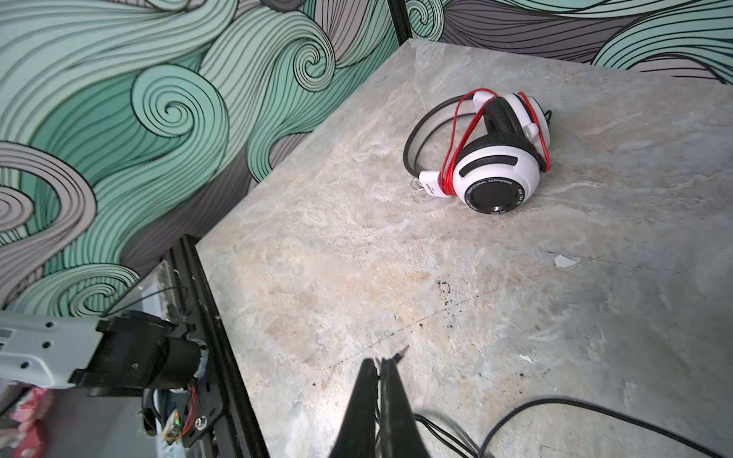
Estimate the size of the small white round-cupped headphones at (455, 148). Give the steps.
Actual size ≈ 21.1 cm
Edges: (405, 144), (548, 156)
Size in the image = √((548 - 405)² + (156 - 144)²) = 144 px
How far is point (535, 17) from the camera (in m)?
0.458
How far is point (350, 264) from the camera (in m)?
0.403
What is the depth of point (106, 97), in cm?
43.1
